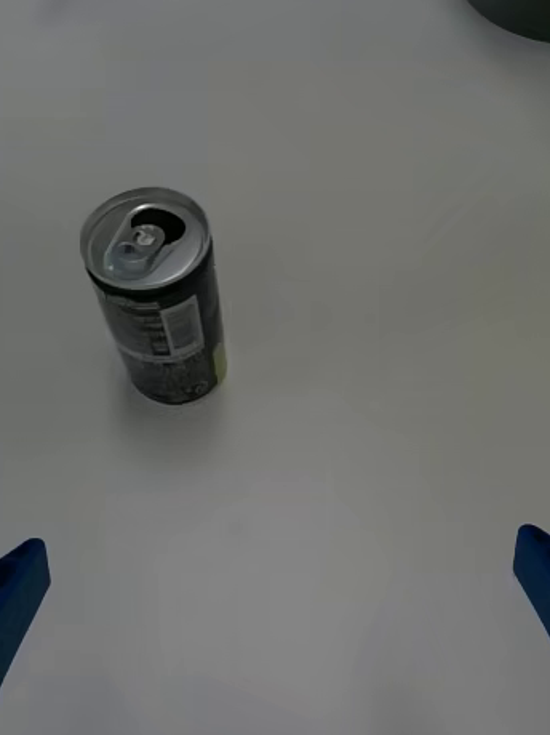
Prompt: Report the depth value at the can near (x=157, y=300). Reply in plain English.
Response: In camera coordinates, the can near (x=157, y=300) has a depth of 0.243 m.

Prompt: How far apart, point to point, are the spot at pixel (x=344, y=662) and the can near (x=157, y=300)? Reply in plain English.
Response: The vector from the spot at pixel (x=344, y=662) to the can near (x=157, y=300) has a length of 0.168 m.

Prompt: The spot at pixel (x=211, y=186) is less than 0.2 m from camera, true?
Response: No

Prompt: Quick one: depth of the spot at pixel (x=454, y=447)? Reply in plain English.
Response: From where the picture was taken, the spot at pixel (x=454, y=447) is about 0.313 m away.

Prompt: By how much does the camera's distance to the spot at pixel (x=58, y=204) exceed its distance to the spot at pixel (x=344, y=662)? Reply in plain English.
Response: The distance from the camera to the spot at pixel (x=58, y=204) minus the distance to the spot at pixel (x=344, y=662) comes out to 0.123 m.

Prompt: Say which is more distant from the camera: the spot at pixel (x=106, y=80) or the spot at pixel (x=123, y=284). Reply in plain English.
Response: Depth comparison of the spot at pixel (x=106, y=80) and the spot at pixel (x=123, y=284): the farther is the spot at pixel (x=106, y=80).

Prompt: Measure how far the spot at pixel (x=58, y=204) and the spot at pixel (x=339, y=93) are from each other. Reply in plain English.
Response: The estimated distance from the spot at pixel (x=339, y=93) to the spot at pixel (x=58, y=204) is 0.210 m.

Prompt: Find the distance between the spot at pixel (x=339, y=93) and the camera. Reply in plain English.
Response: The camera is separated from the spot at pixel (x=339, y=93) by 0.445 m.

